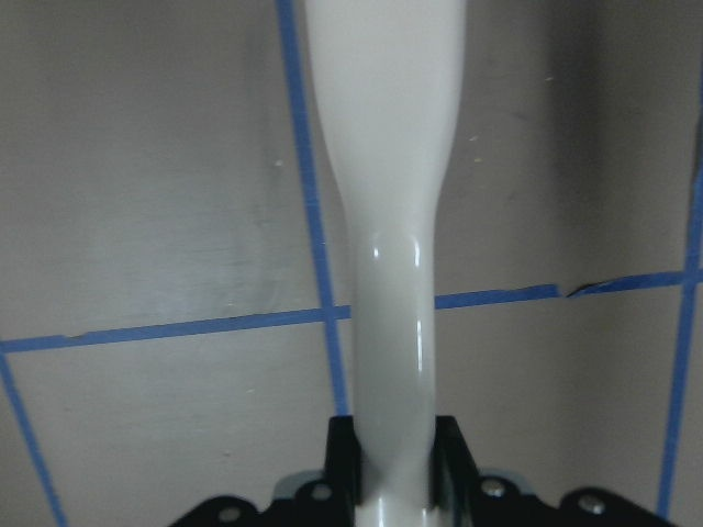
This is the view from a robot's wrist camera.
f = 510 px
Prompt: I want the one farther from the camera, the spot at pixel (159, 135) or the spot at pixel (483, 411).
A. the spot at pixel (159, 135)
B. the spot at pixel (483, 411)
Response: B

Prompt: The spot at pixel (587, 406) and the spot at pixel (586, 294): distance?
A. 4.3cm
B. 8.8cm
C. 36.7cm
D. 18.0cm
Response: B

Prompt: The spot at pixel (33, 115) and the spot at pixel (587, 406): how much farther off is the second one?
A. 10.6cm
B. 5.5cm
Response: B

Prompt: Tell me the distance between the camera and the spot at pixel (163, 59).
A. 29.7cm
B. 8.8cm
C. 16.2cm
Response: A

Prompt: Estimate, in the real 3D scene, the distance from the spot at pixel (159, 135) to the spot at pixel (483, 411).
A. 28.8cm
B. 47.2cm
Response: A

